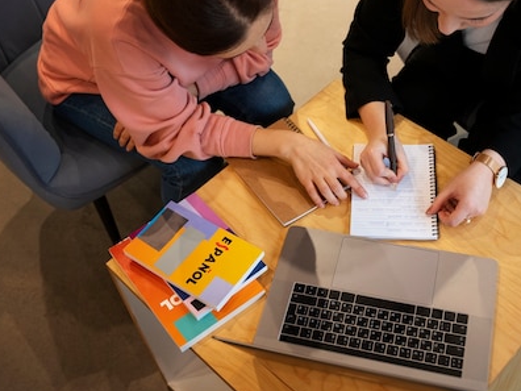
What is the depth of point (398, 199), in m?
1.182
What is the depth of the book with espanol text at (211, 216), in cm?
111.4
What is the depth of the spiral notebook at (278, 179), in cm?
124.5
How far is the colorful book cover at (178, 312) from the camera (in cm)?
107.9
